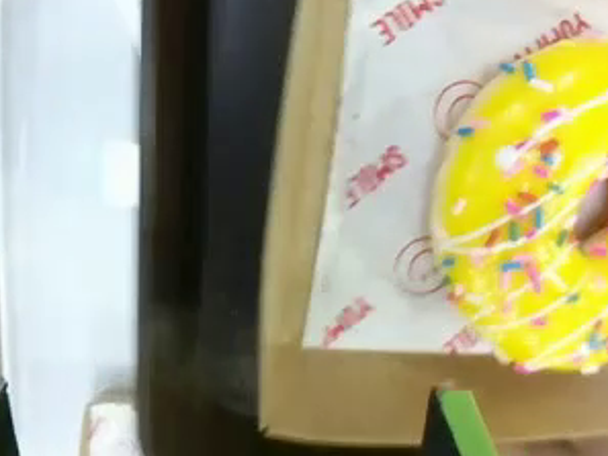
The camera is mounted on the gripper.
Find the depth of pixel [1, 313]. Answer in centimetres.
40.6
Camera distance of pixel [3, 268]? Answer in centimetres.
39.7
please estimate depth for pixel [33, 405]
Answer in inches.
17.4
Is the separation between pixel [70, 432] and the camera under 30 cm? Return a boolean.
False
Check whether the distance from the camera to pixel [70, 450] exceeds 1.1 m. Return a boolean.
False
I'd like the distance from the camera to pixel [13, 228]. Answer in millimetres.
398
